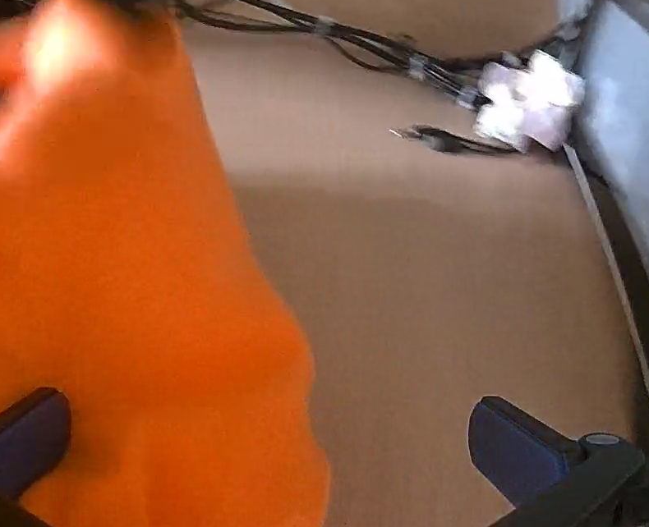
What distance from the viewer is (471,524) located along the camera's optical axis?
0.671ft

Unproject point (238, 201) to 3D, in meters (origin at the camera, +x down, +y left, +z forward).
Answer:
(-0.032, 0.044, 0.311)

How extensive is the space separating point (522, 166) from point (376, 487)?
0.265 metres

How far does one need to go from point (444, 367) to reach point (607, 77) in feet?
0.797

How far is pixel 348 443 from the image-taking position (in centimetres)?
22.2

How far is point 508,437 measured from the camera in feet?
0.351

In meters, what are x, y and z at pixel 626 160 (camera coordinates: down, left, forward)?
(-0.059, -0.181, 0.324)

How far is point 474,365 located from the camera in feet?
0.847

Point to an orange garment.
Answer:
(29, 258)

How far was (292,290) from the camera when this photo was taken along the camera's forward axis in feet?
0.890

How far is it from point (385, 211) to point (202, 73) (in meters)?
0.185

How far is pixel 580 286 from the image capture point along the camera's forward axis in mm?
311

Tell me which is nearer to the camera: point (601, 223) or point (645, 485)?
point (645, 485)

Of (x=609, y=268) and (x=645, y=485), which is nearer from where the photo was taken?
(x=645, y=485)

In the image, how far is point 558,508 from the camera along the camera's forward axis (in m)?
0.071

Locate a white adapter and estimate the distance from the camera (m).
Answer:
[527,98], 0.398 m

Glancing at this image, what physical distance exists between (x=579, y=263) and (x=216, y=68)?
286mm

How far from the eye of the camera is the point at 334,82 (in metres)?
0.442

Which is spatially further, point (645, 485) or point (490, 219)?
point (490, 219)
